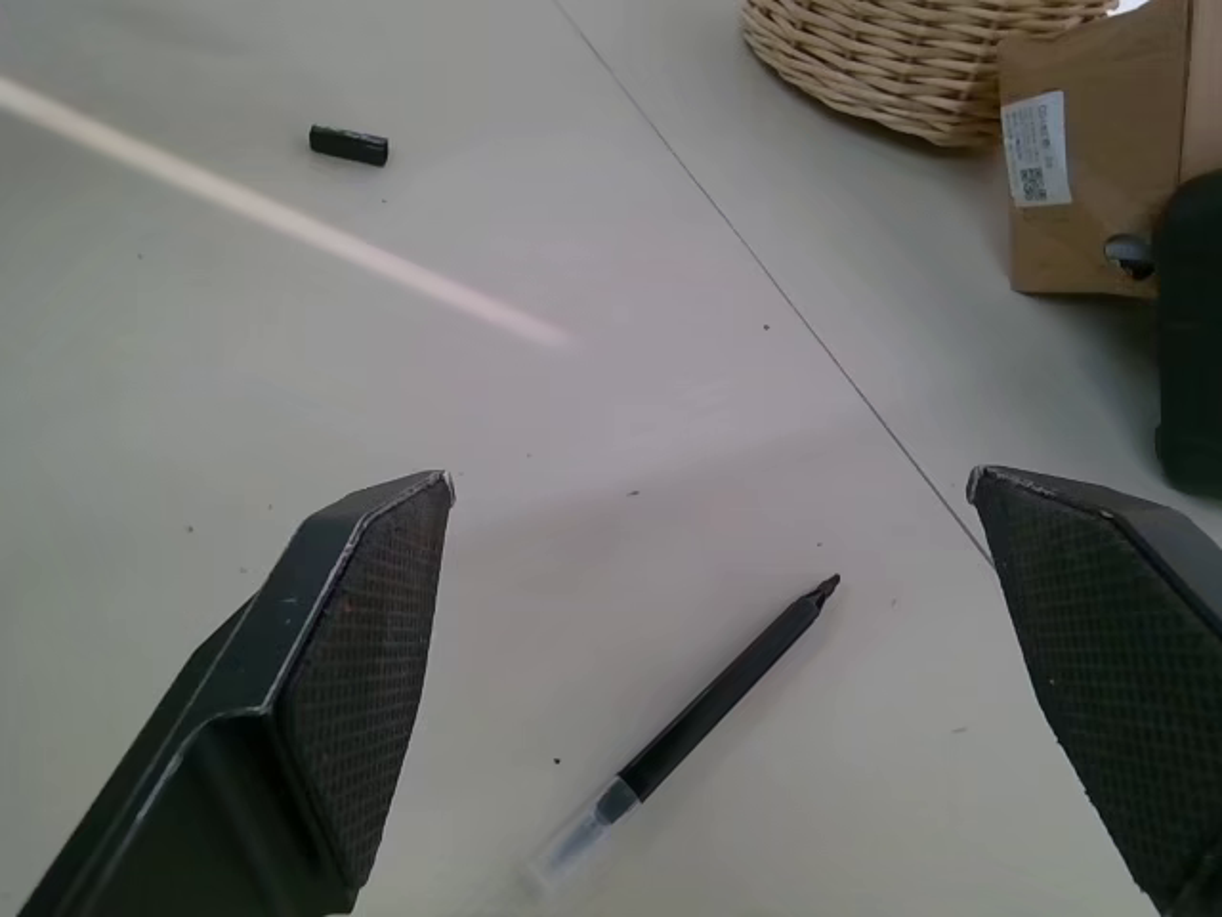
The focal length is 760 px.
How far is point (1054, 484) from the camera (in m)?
0.09
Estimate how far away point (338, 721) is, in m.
0.07
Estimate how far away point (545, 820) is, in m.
0.20
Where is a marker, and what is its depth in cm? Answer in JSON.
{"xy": [709, 707], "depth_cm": 21.9}
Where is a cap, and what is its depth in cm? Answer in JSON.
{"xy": [350, 142], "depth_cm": 32.0}
